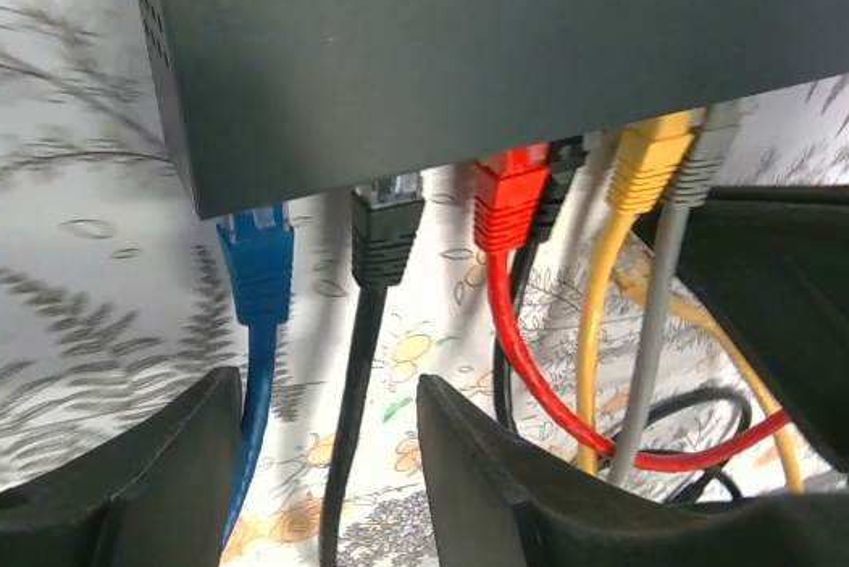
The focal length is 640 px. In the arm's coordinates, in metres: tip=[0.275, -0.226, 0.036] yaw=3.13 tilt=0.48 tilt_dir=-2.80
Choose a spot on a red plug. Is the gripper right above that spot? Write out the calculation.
Red plug: at (509, 178)
Going straight down, the gripper lands at: (293, 333)
Error right in the picture: about 0.042 m
Error up in the picture: about 0.044 m
Picture right, in the arm's axes = (cos(yaw), sin(yaw)) = (cos(3.13), sin(3.13)) = (-1.000, 0.012)
Picture up, in the arm's axes = (-sin(yaw), cos(yaw)) = (-0.012, -1.000)
Move = error right * picture right + error up * picture up = 0.042 * (-1.000, 0.012) + 0.044 * (-0.012, -1.000) = (-0.043, -0.043) m
New position = tip + move = (0.275, -0.226) + (-0.043, -0.043) = (0.232, -0.269) m
Distance to move = sqrt((-0.043)^2 + (-0.043)^2) = 0.061 m
Lined up (within 0.02 m)? 0.061 >= 0.02, so no
